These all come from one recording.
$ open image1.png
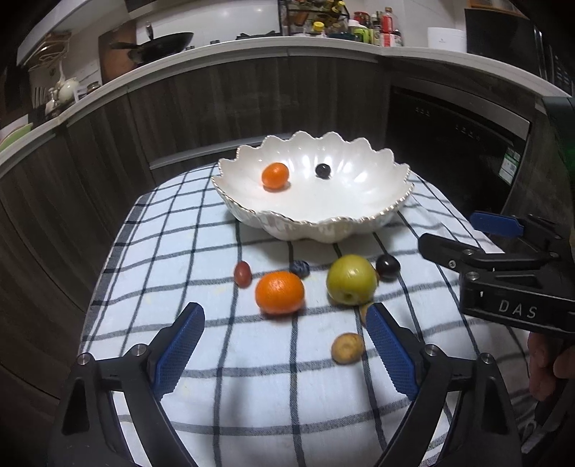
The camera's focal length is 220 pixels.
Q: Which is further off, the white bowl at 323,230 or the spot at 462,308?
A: The white bowl at 323,230
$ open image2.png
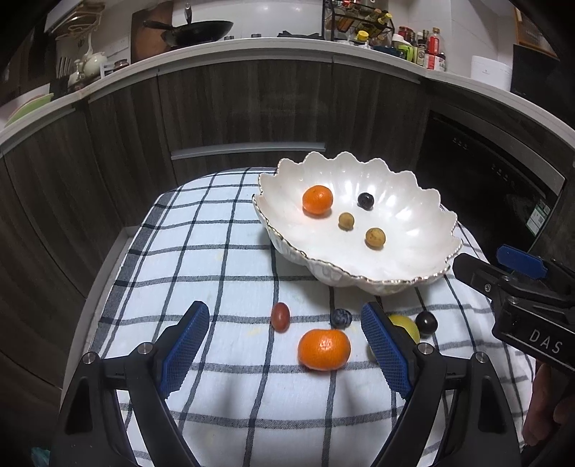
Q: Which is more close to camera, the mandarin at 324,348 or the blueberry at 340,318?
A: The mandarin
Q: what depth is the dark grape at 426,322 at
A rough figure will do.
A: 0.18 meters
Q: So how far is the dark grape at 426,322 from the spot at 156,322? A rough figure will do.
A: 0.28 meters
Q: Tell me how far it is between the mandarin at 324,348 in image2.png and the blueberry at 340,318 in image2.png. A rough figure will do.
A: 0.05 meters
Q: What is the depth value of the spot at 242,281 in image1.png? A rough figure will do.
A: 0.23 meters
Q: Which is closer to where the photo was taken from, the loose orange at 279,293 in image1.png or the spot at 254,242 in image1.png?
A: The loose orange at 279,293 in image1.png
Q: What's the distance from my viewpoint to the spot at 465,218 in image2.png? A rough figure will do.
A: 0.53 meters
